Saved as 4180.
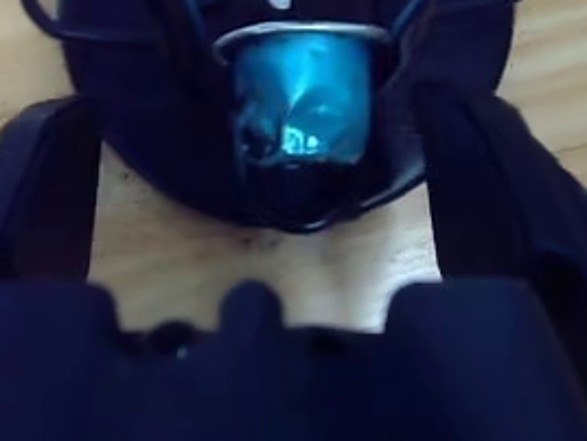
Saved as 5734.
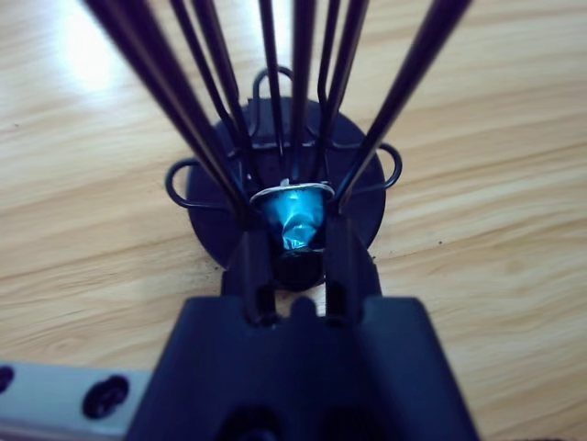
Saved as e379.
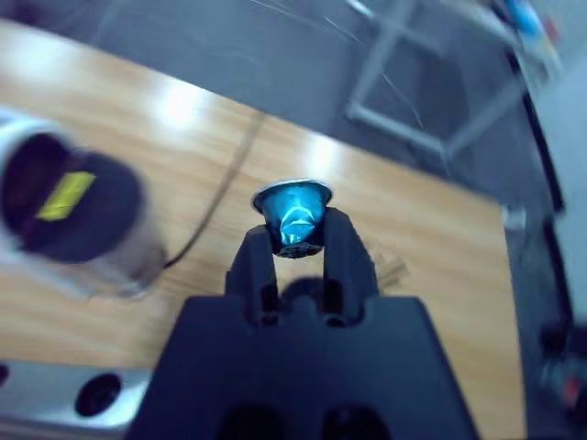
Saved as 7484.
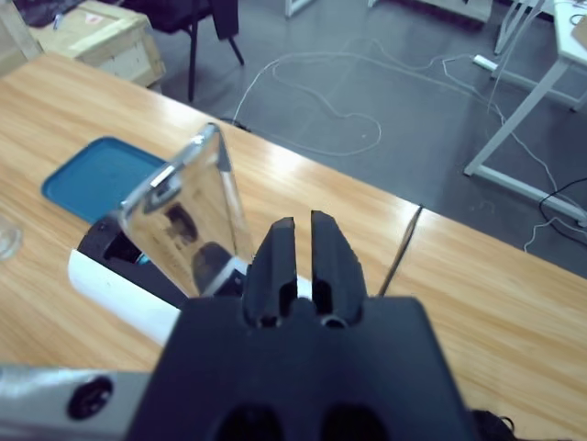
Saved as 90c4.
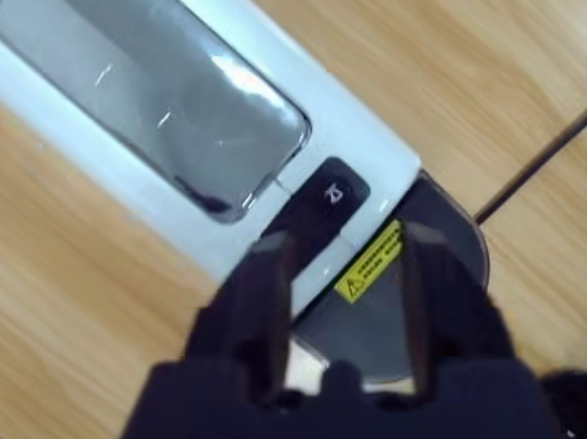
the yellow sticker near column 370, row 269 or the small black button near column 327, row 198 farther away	The yellow sticker
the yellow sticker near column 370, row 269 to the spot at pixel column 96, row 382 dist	29.5 centimetres
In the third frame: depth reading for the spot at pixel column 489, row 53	283.6 centimetres
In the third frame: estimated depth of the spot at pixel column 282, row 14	206.8 centimetres
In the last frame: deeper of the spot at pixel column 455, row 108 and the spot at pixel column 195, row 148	The spot at pixel column 455, row 108
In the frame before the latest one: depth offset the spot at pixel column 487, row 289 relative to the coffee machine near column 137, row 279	25.8 centimetres
